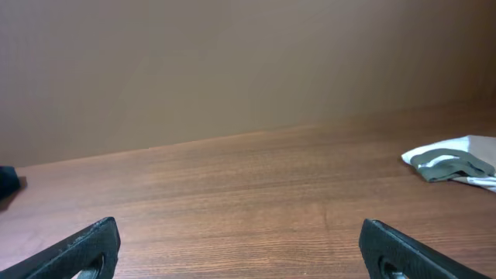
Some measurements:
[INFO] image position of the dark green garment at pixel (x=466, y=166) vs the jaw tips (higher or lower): higher
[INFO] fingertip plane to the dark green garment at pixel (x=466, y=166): 0.22 m
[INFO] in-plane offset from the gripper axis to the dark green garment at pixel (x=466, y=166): 0.30 m right / 0.10 m down
